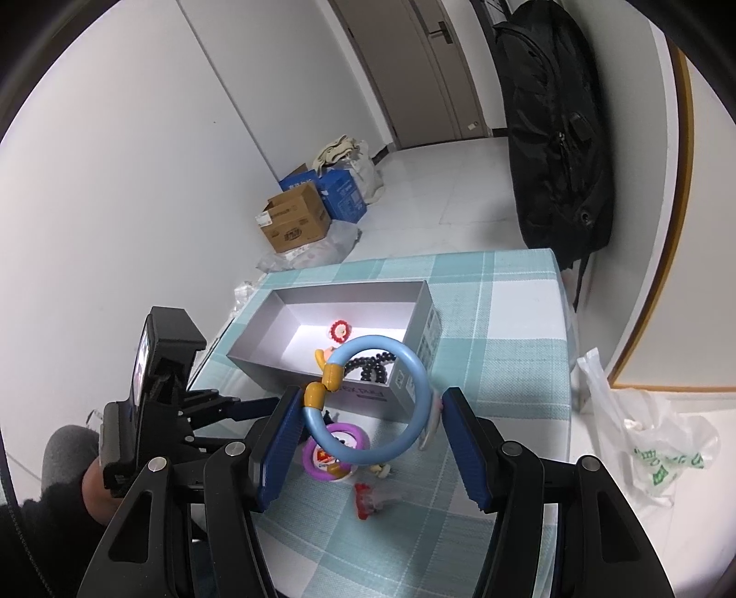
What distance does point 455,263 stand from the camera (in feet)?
1.05

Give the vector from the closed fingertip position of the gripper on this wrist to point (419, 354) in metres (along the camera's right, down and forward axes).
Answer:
(0.032, -0.009, 0.081)

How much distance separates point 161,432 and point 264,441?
104mm

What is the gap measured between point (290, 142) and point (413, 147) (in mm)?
1324

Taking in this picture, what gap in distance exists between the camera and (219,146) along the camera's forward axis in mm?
952

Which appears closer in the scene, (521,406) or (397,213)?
(521,406)

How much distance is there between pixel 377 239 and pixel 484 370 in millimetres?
1133

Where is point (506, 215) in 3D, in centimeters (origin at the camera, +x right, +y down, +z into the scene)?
(56.4, -44.5, 106.9)

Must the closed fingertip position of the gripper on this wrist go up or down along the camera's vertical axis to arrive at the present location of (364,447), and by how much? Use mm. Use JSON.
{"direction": "down", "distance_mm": 60}

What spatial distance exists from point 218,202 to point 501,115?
2128 mm

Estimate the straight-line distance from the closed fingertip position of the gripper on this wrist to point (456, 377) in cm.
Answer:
11.4

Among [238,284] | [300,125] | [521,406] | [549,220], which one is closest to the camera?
[521,406]

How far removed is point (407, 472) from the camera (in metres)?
0.18

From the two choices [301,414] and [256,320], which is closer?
[301,414]

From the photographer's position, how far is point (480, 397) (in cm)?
20.1

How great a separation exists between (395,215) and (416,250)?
37.2 cm

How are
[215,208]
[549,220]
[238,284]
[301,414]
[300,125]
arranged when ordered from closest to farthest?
[301,414], [549,220], [215,208], [238,284], [300,125]

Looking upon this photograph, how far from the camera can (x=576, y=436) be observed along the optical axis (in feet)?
1.52

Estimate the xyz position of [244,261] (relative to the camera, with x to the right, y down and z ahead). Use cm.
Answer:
(-59.8, -25.8, 117.7)

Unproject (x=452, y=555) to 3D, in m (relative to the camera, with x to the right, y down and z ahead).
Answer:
(0.049, 0.151, 0.128)

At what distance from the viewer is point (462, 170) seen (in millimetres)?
1536

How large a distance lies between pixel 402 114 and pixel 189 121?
72.45 inches

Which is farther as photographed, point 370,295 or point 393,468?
point 370,295

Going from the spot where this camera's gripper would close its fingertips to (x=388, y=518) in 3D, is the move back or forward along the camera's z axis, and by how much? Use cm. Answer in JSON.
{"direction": "forward", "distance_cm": 3.2}

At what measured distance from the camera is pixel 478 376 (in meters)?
0.21

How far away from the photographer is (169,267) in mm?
868

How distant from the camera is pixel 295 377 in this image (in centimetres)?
21.2
